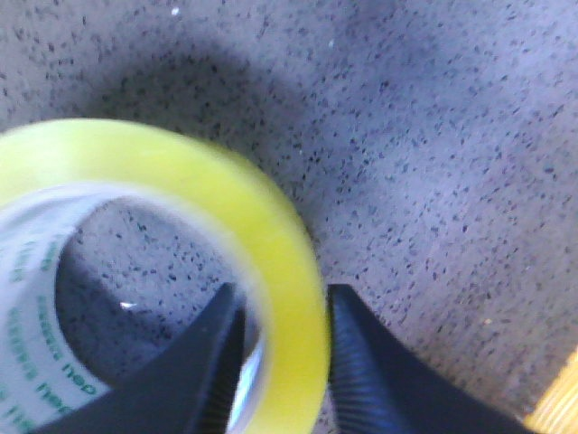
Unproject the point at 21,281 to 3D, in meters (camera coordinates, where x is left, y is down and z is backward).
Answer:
(0.083, 0.024, -0.141)

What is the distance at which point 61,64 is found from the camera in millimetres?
159

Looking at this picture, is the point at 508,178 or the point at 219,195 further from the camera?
the point at 508,178

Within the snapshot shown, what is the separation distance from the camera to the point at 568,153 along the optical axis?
176 millimetres

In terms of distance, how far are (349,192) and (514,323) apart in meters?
0.082

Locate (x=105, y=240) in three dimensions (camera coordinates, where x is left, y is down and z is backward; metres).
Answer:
(0.066, 0.013, -0.163)

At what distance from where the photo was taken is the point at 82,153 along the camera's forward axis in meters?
0.095

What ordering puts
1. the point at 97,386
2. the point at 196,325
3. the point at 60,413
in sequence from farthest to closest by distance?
1. the point at 97,386
2. the point at 60,413
3. the point at 196,325

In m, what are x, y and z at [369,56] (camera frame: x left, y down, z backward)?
(-0.032, -0.056, -0.168)

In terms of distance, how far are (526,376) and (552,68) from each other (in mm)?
120

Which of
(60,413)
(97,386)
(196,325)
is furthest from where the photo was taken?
(97,386)

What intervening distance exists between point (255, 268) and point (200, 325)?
0.65 inches

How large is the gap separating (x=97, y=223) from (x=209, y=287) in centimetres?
4.7

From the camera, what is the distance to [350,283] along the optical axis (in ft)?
0.564

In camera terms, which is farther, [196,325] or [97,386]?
[97,386]

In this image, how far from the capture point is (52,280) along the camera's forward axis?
0.160 m

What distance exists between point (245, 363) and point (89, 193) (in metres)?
0.054

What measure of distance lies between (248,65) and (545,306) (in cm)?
14.7

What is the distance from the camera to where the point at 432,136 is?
0.172 meters

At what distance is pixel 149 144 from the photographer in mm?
94

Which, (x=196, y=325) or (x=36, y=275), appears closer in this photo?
(x=196, y=325)

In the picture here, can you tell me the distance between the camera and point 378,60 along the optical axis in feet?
0.553

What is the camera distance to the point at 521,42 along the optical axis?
172mm
